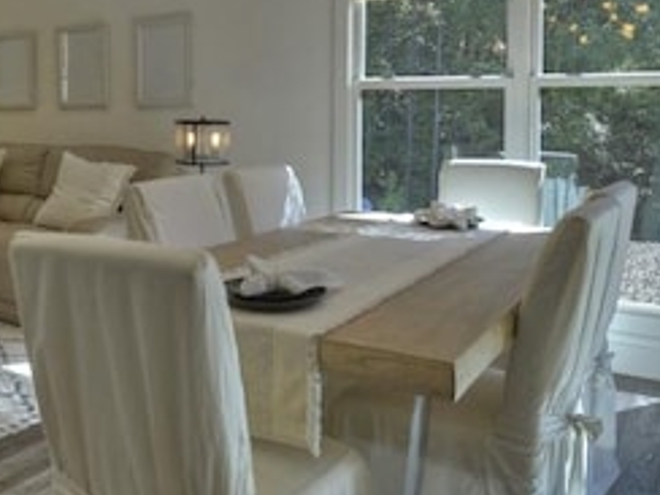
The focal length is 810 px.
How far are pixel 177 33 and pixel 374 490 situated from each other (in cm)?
376

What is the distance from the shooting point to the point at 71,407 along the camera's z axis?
1.52 metres

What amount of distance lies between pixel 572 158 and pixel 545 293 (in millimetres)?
2438

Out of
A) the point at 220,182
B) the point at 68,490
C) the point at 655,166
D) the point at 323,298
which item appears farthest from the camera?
the point at 655,166

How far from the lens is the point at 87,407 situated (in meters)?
1.49

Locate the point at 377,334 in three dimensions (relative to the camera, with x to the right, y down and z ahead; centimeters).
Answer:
(9, 18, 182)

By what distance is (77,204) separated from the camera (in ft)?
16.0

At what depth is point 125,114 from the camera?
5490 mm

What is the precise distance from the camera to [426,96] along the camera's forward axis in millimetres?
4465

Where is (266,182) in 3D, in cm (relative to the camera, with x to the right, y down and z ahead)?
(-29, -29, 358)

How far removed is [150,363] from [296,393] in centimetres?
49

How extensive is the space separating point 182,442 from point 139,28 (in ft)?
14.4

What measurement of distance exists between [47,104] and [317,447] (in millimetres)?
4793

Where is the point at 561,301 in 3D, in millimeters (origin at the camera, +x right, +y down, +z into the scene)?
(504, 109, 1921)

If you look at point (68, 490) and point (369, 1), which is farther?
point (369, 1)

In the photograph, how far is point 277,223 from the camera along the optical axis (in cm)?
367

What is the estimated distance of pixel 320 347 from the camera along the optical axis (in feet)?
5.81

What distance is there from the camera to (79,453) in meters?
1.58

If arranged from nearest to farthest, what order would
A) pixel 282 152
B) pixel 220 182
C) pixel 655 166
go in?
pixel 220 182 < pixel 655 166 < pixel 282 152

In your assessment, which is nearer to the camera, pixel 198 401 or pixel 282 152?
pixel 198 401

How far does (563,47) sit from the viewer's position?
13.5 feet

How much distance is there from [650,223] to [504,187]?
0.78 metres

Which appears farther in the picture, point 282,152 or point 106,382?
point 282,152
